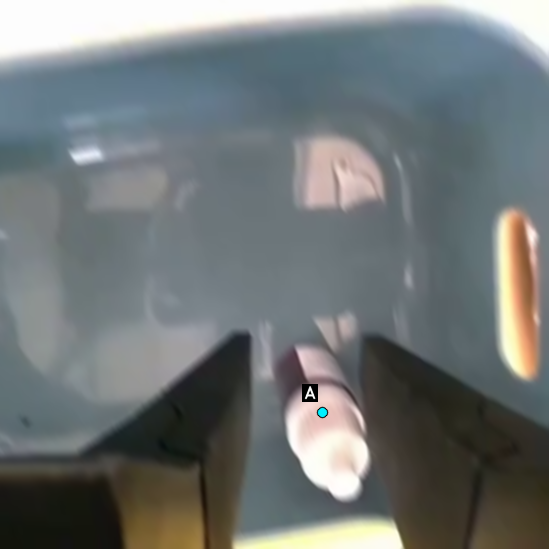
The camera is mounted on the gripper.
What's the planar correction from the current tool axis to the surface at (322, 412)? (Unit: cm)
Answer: Right 0.2 cm, down 1.1 cm
